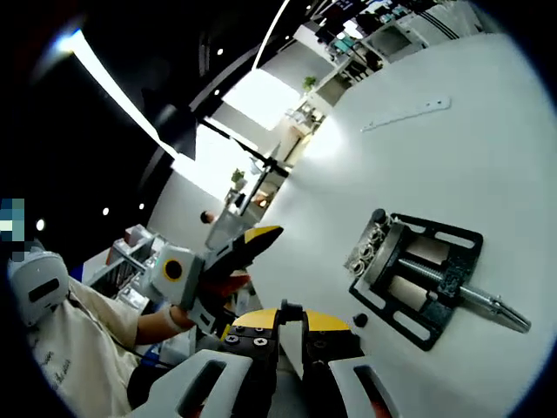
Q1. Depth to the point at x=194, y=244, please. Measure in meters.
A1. 4.201 meters

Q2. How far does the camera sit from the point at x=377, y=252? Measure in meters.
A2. 0.201 meters

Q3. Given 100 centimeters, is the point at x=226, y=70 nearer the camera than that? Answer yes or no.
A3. no

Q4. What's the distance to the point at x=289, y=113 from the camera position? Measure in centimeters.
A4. 404.0 centimeters

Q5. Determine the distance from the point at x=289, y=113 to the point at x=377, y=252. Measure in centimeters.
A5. 469.5 centimeters

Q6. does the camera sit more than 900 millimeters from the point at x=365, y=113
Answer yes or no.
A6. no

